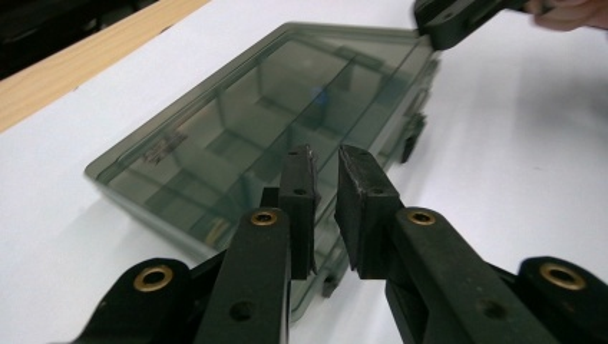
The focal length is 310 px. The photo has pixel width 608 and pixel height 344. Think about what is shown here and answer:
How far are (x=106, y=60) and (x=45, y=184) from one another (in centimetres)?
18.0

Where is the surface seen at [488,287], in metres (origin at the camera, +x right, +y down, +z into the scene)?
(0.032, 0.020, 0.053)

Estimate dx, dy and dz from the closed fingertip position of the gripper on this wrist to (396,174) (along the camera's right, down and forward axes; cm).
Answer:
(5.9, -0.5, 11.9)

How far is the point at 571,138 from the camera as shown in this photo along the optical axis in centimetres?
26.8

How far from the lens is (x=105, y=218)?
197 mm

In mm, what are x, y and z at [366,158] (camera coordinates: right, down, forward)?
(20, -4, 97)

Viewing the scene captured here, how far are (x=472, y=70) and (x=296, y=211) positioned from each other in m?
0.33

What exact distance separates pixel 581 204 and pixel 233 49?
32.7cm

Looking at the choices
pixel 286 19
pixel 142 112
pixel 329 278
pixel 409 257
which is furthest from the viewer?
pixel 286 19

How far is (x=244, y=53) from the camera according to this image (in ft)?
0.79

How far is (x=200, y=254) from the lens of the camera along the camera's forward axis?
0.490 ft

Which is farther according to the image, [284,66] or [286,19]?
[286,19]

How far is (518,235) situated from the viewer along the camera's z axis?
0.20m

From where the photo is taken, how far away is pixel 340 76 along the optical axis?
249 mm

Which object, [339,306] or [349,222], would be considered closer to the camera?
[349,222]

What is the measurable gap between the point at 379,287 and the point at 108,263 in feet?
0.52

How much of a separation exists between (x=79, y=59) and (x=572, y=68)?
53.9cm

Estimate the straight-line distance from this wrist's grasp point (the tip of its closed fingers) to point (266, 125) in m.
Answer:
0.12

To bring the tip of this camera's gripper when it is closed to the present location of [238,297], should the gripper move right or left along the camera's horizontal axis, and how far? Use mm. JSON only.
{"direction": "left", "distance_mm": 21}

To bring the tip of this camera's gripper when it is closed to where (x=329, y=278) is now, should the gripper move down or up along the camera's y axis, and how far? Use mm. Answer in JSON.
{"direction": "down", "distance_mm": 47}

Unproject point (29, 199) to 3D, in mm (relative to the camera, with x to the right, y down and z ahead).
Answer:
(-180, 19, 203)

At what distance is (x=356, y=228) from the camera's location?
8.1 centimetres

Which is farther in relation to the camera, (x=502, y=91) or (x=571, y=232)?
(x=502, y=91)

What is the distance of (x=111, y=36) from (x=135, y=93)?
0.492ft

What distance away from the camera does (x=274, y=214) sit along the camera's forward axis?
0.07m

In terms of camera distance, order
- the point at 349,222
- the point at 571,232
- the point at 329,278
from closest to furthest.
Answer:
the point at 349,222 < the point at 329,278 < the point at 571,232

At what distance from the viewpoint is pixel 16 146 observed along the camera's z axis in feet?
0.75
